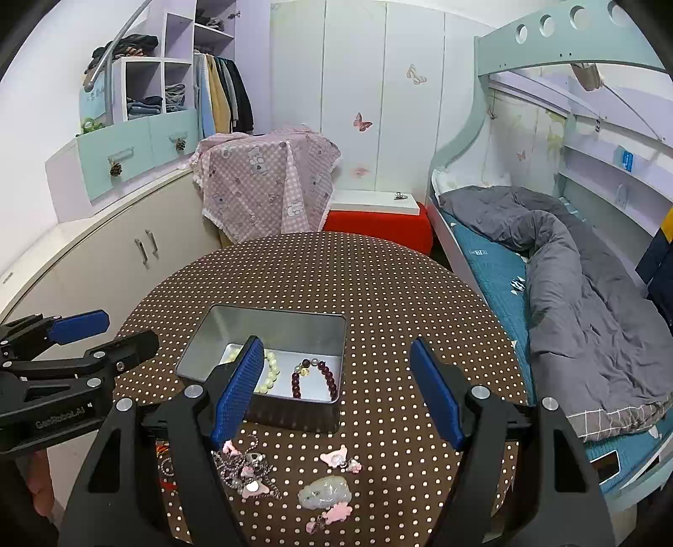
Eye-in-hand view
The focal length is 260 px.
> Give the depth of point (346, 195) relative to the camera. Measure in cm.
166.1 cm, roughly.
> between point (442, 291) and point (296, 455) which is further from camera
Point (442, 291) is farther.
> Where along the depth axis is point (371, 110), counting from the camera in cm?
Roughly 141.8 cm.
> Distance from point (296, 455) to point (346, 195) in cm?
It comes to 162.9 cm.
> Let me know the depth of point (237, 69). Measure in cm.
It's 113.6 cm away.
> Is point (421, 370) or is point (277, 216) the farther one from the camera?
Point (277, 216) is the farther one.
